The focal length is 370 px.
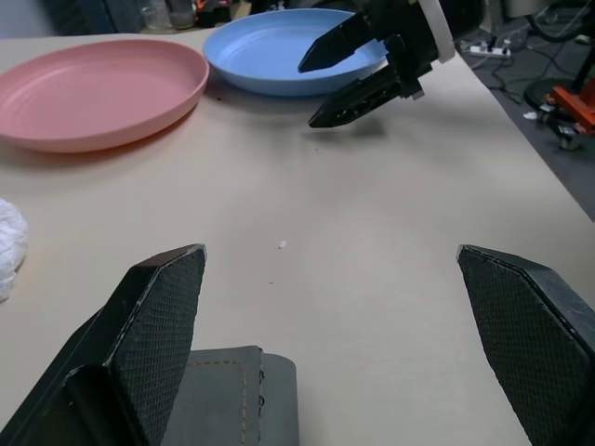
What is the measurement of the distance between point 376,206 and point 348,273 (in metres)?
0.056

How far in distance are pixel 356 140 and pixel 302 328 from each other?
0.164 meters

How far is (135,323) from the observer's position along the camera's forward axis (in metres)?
0.064

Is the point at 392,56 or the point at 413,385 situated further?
the point at 392,56

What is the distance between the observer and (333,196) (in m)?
0.242

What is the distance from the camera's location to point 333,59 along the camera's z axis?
0.983ft

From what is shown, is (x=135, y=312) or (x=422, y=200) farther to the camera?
(x=422, y=200)

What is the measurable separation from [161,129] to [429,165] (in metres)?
0.216

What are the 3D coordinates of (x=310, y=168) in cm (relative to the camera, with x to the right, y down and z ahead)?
(1.0, -4.1, 26.4)

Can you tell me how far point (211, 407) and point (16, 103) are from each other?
0.350 m

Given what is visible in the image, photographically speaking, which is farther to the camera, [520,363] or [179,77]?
[179,77]

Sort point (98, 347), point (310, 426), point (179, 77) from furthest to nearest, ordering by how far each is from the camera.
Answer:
point (179, 77), point (310, 426), point (98, 347)

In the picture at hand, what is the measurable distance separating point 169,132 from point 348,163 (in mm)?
152

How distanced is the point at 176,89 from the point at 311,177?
0.180 metres

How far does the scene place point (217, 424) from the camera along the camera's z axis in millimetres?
120

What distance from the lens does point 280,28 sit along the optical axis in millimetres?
437

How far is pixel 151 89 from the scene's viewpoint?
349 millimetres

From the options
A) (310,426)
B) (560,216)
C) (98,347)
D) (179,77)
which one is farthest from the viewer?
(179,77)

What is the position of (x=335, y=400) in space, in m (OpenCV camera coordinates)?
(0.016, 0.073, 0.152)

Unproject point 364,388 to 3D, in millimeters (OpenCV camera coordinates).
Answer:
(29, 69, 155)

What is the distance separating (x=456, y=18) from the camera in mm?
241

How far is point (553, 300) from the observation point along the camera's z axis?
68 mm

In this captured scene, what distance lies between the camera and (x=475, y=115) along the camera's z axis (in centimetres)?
30.3
